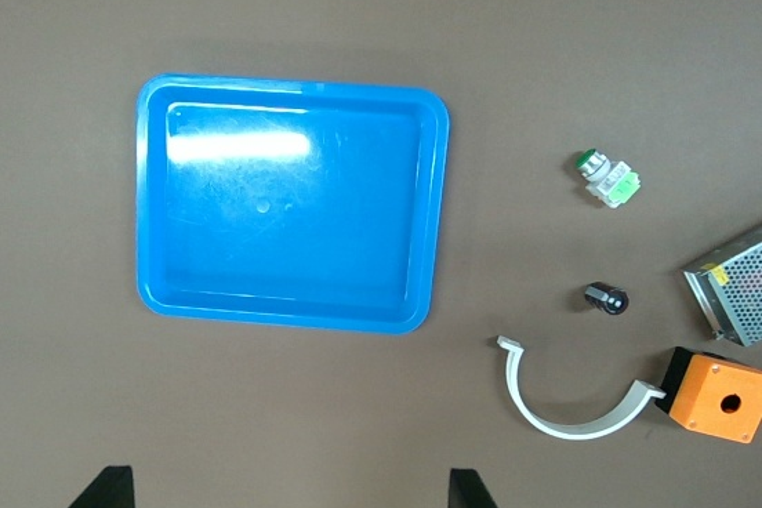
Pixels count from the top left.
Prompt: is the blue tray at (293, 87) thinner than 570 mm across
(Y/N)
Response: Y

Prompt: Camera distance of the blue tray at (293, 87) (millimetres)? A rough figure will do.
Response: 558 mm.

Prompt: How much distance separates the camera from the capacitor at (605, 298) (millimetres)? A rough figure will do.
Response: Estimated at 570 mm.

